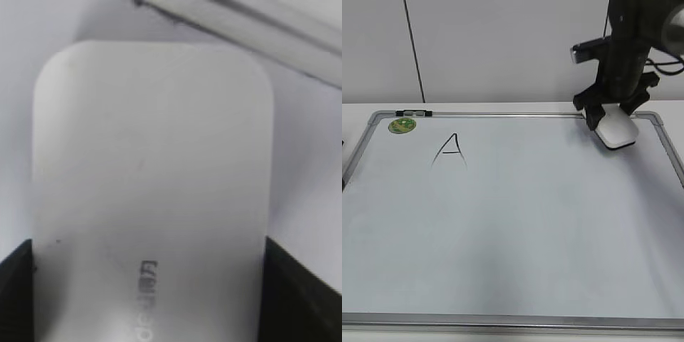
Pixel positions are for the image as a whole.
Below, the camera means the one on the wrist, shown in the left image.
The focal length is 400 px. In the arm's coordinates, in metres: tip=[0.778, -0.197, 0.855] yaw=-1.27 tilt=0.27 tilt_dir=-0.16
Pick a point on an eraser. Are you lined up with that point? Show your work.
Eraser: at (151, 204)
Where the gripper would land: (145, 264)
Offset right in the picture: about 0.000 m
Offset up in the picture: about 0.022 m
Picture right, in the arm's axes = (cos(yaw), sin(yaw)) = (cos(-1.27), sin(-1.27)) = (0.296, -0.955)
Picture up, in the arm's axes = (-sin(yaw), cos(yaw)) = (0.955, 0.296)
Move = offset right * picture right + offset up * picture up = 0.000 * (0.296, -0.955) + 0.022 * (0.955, 0.296) = (0.021, 0.007) m
New position = tip + move = (0.778, -0.197) + (0.021, 0.007) = (0.799, -0.190) m
Length of the move = sqrt(0.021^2 + 0.007^2) = 0.022 m
Lined up (within 0.02 m)? 0.022 >= 0.02, so no
